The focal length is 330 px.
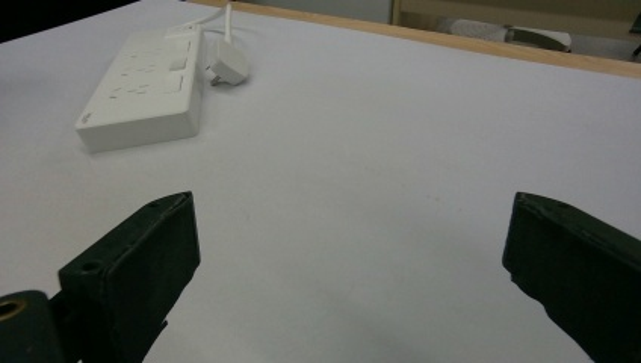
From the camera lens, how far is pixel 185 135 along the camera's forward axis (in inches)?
10.54

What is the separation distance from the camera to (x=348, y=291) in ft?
0.538

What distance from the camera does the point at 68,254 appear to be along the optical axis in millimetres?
190

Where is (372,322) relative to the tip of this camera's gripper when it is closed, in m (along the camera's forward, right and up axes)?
(0.039, 0.016, -0.059)

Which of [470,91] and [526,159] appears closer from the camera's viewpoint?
[526,159]

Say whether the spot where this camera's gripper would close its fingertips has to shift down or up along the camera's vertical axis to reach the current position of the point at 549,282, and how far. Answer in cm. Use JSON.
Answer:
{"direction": "down", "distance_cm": 1.7}

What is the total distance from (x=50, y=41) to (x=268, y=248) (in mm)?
511

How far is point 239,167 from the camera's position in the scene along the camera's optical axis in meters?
0.240

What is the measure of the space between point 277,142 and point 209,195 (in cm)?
6.9

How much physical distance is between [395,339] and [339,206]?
0.084m

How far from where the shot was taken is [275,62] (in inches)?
14.53

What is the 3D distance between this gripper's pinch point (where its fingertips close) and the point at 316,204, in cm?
9.7

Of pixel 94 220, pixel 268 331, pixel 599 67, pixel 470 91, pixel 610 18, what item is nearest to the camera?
pixel 268 331

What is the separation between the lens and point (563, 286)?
0.074 m

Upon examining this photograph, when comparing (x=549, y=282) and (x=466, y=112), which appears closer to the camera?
(x=549, y=282)

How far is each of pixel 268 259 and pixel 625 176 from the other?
0.233 m

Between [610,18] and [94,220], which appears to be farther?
[610,18]

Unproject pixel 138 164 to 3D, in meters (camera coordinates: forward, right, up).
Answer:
(0.248, -0.138, 0.013)

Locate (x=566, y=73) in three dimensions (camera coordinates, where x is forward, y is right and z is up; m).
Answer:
(0.317, 0.239, 0.105)

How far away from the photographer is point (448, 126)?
0.262 m

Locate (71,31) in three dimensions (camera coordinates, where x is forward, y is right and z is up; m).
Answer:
(0.495, -0.376, 0.228)

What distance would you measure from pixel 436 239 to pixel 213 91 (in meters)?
0.255

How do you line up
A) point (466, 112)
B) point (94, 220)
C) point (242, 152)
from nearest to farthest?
point (94, 220) → point (242, 152) → point (466, 112)

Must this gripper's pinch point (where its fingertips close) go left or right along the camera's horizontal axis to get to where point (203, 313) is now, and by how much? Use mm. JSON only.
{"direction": "left", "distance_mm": 66}

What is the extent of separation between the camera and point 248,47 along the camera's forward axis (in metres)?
0.406

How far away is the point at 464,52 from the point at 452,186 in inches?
8.82

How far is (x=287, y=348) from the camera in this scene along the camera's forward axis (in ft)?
0.477
